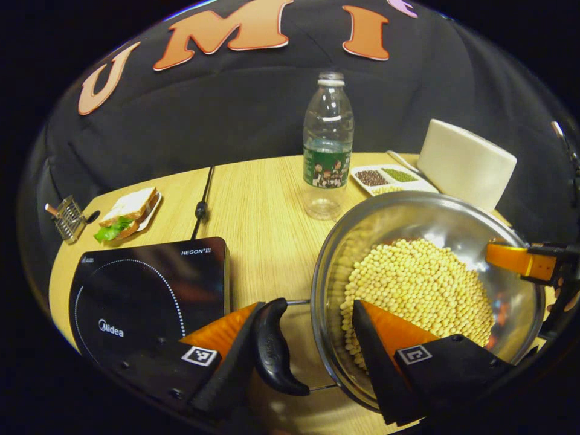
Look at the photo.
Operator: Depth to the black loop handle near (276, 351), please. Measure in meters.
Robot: 0.080 meters
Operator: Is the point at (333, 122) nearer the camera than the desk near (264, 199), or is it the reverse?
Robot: the point at (333, 122)
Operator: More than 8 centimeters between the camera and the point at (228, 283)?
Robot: yes
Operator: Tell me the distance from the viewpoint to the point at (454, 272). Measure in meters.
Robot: 0.146 meters
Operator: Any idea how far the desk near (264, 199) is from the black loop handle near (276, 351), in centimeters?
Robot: 24.6 centimeters
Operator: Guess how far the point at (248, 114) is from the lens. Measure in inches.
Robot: 16.4 inches
